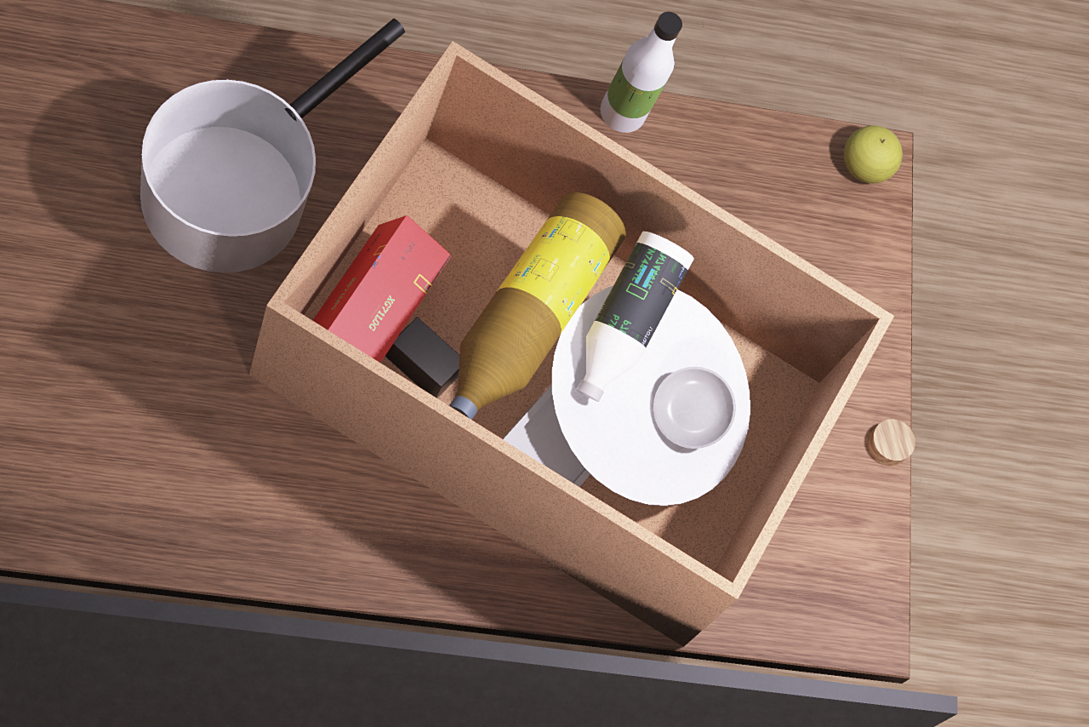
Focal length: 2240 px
Looking through the camera, the bottle near column 641, row 76 is about 2.71 m away.
The 3D distance between pixel column 307, row 26 and the bowl near column 694, row 407 comes to 1.26 m.
The camera is separated from the bowl near column 694, row 407 by 2.64 m.
The plate near column 626, row 406 sits 2.61 m from the camera.
Of the pair pixel column 307, row 26 and pixel column 326, row 302, the one farther out is pixel column 307, row 26.
In this image, pixel column 956, row 621 is behind pixel column 345, row 286 by roughly 0.85 m.
The plate near column 626, row 406 lies at a distance from the bottle near column 641, row 76 of about 0.41 m.
